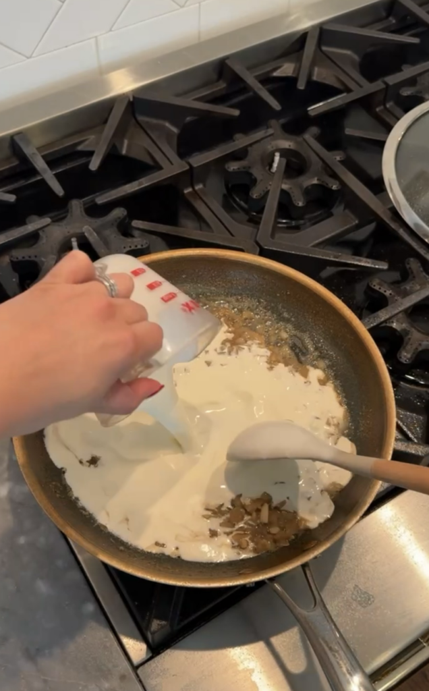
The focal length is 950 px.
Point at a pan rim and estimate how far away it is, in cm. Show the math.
Location: (303, 555)
Opposite edges: (117, 567), (355, 315)
Size in the image = sqrt((355 - 117)^2 + (567 - 315)^2) = 347 px
Actual size: about 26.9 cm
Depth = focal length * actual size / size in the image = 950 * 26.9 / 347 = 73.6 cm
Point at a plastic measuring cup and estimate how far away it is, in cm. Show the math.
Location: (165, 314)
Opposite edges: (133, 257), (176, 362)
Size in the image = sqrt((176 - 133)^2 + (362 - 257)^2) = 113 px
Actual size: about 8.6 cm
Depth = focal length * actual size / size in the image = 950 * 8.6 / 113 = 72.3 cm
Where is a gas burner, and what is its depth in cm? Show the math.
Location: (83, 235)
Opposite edges: (10, 252), (148, 236)
Size in the image = sqrt((148 - 10)^2 + (252 - 236)^2) = 139 px
Actual size: about 12.6 cm
Depth = focal length * actual size / size in the image = 950 * 12.6 / 139 = 86.1 cm
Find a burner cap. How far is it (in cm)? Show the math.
Location: (295, 181)
Opposite edges: (226, 164), (338, 194)
Size in the image = sqrt((338 - 226)^2 + (194 - 164)^2) = 116 px
Actual size: about 11.5 cm
Depth = focal length * actual size / size in the image = 950 * 11.5 / 116 = 94.2 cm
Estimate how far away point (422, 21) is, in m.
1.061
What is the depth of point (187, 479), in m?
0.787
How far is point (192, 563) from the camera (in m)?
0.751
